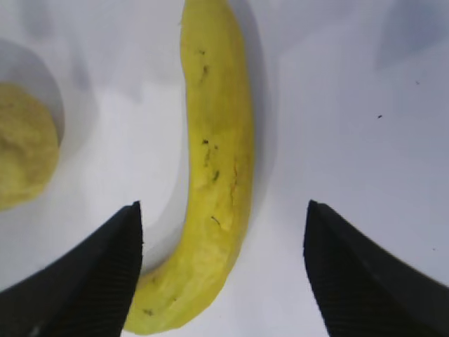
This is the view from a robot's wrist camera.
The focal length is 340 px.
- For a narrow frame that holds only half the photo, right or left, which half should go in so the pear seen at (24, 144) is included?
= left
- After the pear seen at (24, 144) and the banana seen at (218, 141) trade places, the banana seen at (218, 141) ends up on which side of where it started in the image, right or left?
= left
